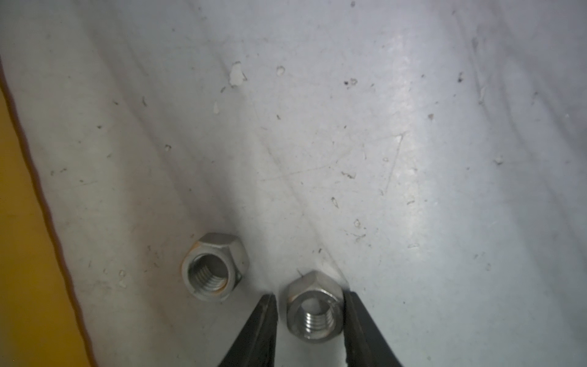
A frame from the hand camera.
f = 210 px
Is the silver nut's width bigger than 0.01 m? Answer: Yes
